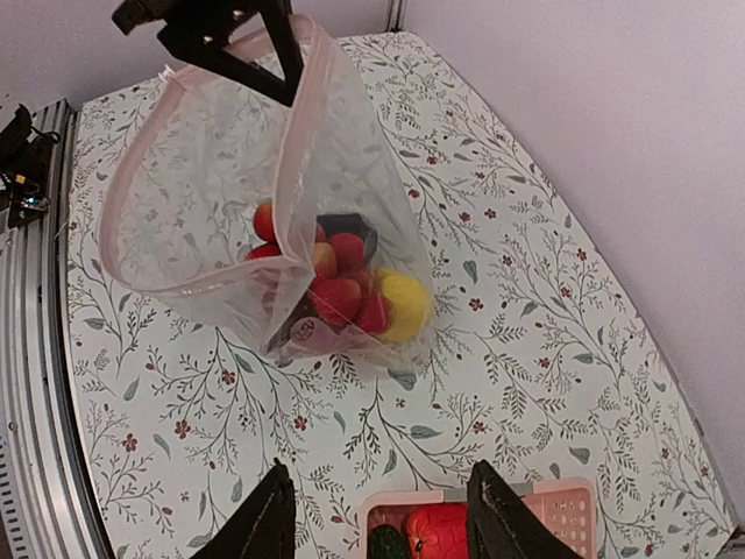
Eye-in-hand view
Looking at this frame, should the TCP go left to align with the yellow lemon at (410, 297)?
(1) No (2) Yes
1
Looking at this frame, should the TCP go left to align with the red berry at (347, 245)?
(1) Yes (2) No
1
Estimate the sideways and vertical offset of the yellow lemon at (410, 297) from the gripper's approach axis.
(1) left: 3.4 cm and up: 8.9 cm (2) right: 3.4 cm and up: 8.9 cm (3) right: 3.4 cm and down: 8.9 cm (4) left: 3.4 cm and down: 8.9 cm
3
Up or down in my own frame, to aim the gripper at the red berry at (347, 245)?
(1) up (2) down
2
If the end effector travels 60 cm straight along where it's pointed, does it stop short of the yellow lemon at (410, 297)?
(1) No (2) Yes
1
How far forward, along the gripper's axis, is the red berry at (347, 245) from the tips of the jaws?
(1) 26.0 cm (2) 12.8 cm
1
